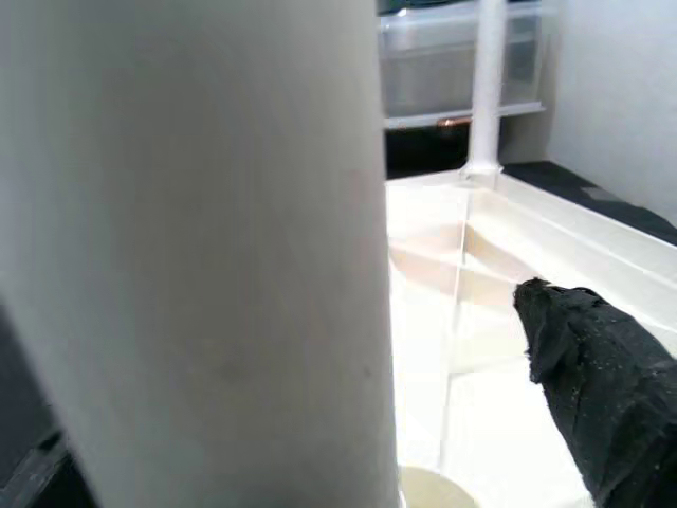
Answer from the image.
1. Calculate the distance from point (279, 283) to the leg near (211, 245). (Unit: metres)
About 0.010 m
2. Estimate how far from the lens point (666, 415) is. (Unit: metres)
About 0.060 m
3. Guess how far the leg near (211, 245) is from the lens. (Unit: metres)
About 0.048 m
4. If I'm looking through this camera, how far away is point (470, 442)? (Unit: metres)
About 0.208 m
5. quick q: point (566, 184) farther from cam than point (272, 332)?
Yep
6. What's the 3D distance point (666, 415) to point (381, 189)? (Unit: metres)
About 0.051 m
